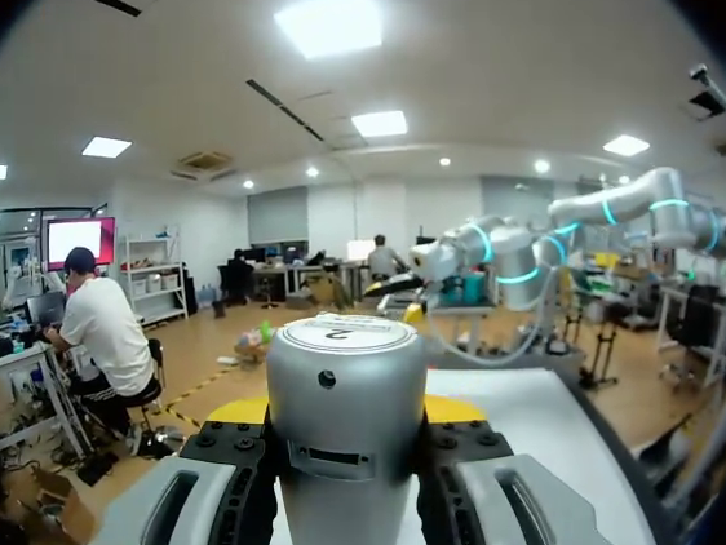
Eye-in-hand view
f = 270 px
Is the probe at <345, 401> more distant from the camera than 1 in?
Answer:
yes
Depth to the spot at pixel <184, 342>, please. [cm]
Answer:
292 cm
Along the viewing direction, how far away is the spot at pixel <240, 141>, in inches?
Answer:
121 in
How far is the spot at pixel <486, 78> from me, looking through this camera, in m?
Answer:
1.84 m
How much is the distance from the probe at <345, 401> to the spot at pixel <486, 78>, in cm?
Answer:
278 cm
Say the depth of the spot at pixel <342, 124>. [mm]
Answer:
3007 mm
